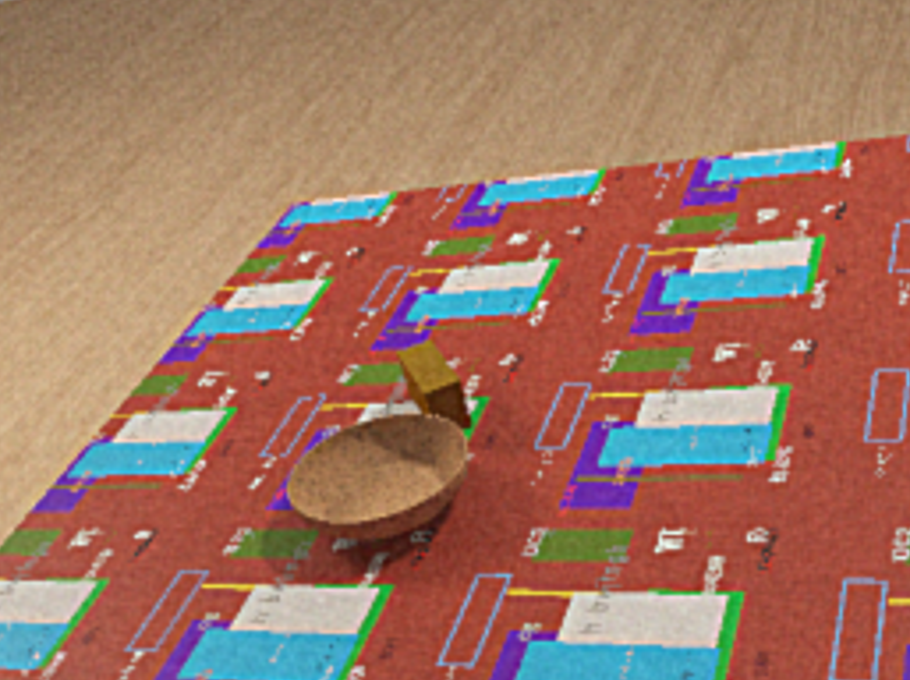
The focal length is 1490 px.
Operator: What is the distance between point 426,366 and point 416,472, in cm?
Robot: 8
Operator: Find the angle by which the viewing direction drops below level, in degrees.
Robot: 27
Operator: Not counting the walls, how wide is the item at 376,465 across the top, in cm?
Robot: 11
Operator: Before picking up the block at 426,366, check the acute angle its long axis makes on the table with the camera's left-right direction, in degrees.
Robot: 72
